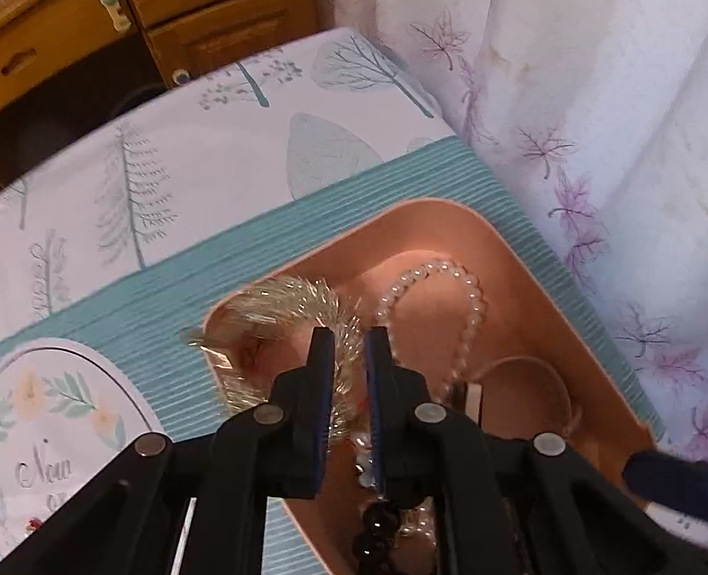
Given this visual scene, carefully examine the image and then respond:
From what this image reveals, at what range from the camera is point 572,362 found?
5.86 inches

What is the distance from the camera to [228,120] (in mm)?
252

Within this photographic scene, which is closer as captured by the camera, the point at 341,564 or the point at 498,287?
the point at 341,564

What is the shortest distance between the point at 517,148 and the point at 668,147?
0.21 m

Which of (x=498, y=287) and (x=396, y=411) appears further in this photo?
(x=498, y=287)

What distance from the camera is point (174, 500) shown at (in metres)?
0.07

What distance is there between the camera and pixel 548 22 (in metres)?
0.24

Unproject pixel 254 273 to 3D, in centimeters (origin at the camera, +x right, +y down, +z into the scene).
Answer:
(-5.4, -0.7, 20.7)

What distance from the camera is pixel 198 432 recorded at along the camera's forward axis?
17.6cm

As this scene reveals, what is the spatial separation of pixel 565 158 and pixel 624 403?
0.35m

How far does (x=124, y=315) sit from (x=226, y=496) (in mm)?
180

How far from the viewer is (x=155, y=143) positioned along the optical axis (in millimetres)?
248

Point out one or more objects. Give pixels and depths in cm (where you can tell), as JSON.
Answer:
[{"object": "gold tinsel ring", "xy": [293, 303]}, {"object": "pink bangle", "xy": [527, 372]}, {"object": "teal striped mat", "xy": [173, 315], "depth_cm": 19.9}, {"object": "clear bead bracelet", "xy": [470, 290]}, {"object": "pink tray", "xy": [531, 321], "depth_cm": 16.6}, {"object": "black bead bracelet", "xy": [394, 550]}]

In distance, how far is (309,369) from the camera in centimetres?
10.3

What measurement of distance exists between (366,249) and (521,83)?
25.9 cm

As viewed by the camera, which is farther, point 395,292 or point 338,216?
point 338,216

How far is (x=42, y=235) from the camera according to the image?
0.22m

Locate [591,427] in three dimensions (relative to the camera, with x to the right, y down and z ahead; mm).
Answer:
(112, 71, 151)
